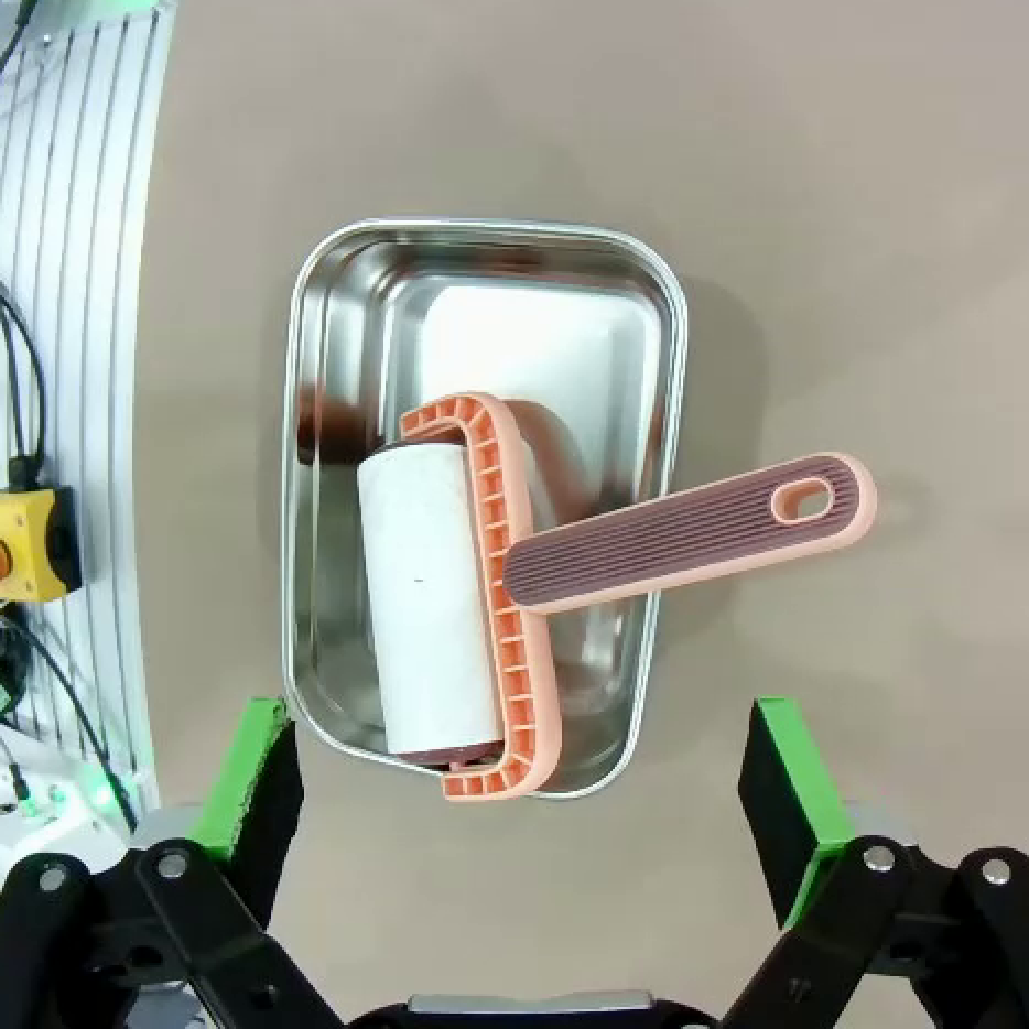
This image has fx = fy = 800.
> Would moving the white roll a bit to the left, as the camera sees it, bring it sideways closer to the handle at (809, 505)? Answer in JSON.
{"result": "no"}
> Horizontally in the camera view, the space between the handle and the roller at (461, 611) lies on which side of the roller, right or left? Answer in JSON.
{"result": "right"}
